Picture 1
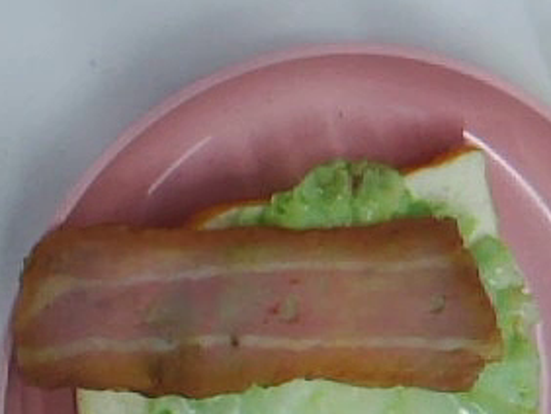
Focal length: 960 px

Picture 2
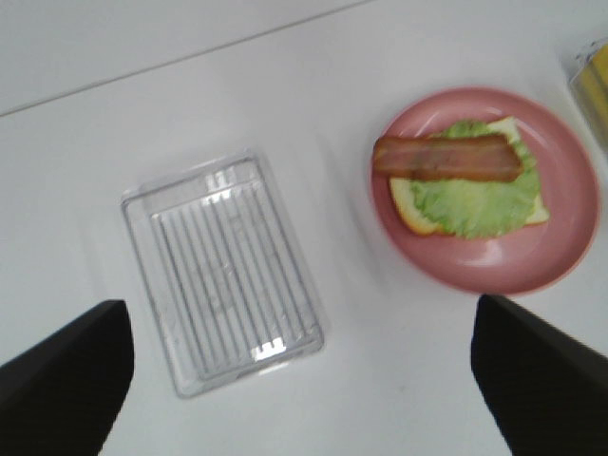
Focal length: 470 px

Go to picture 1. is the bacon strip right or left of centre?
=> Left.
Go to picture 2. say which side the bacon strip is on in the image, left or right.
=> Right.
